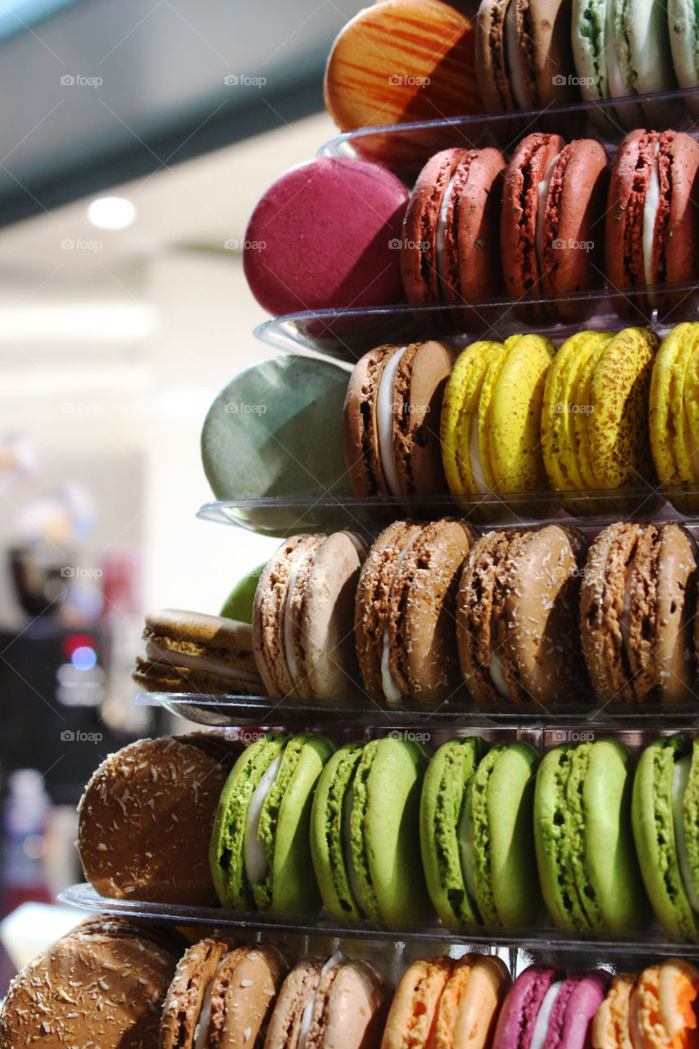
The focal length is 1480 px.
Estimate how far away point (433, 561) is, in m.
0.362
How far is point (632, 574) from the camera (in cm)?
34.2
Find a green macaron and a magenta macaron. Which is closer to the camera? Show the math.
Green macaron: at (587, 838), depth ≈ 33.0 cm
Magenta macaron: at (326, 237), depth ≈ 40.9 cm
Depths: 33.0 < 40.9
Closer to the camera: green macaron
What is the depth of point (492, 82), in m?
0.394
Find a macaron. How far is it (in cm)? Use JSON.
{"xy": [410, 611], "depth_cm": 35.8}
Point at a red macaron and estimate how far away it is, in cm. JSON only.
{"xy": [553, 224], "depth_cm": 36.8}
